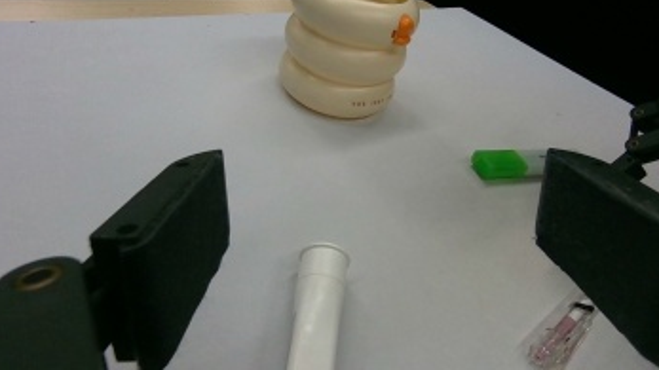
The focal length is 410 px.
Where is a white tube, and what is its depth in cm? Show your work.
Position in the image: (318, 306)
Edges: (294, 304), (343, 311)
Size in the image = √((343 - 294)² + (311 - 304)²) = 49 px
Physical size ≈ 2.3 cm
Distance from the camera = focal length × physical size / size in the image = 410 × 2.3 / 49 = 19.2 cm
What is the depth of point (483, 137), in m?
0.380
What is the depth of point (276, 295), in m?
0.207
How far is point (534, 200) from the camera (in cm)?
32.4
